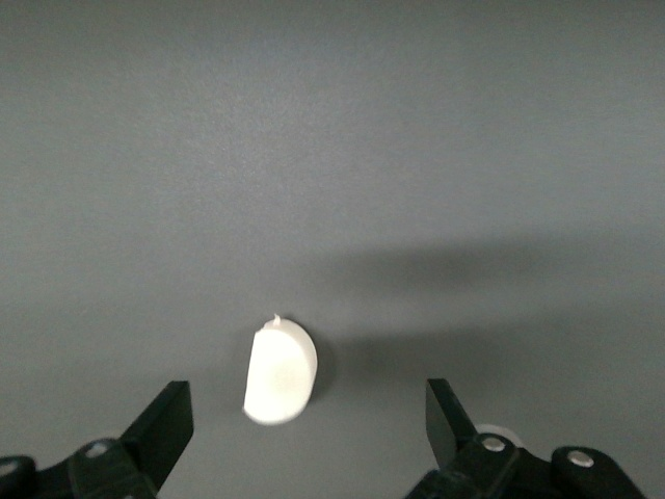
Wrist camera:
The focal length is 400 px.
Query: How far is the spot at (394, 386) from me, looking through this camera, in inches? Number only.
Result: 11.3
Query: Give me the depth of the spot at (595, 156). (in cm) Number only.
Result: 26.1
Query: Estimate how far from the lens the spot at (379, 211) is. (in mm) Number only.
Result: 272
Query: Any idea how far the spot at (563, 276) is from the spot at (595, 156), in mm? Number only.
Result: 81
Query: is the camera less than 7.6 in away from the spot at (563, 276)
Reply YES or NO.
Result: NO
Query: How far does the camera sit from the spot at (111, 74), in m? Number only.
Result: 0.269
